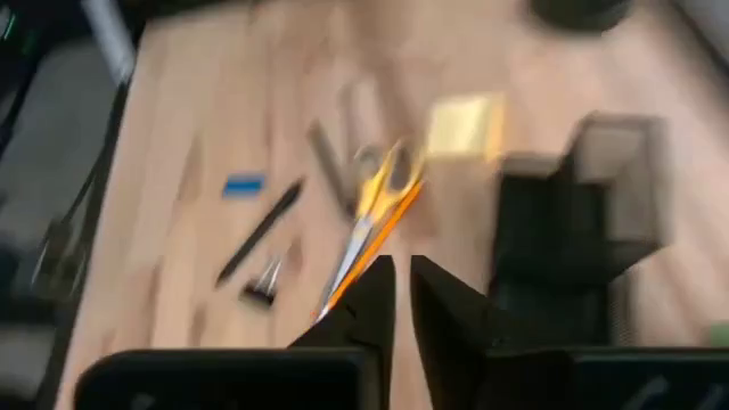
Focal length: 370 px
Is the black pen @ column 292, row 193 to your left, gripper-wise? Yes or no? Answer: Yes.
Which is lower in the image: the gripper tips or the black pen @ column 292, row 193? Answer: The gripper tips.
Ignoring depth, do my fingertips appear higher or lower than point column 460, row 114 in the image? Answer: Lower.
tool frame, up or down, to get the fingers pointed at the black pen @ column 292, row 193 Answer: Down.
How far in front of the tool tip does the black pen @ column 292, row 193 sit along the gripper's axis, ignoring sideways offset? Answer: About 29.4 cm.
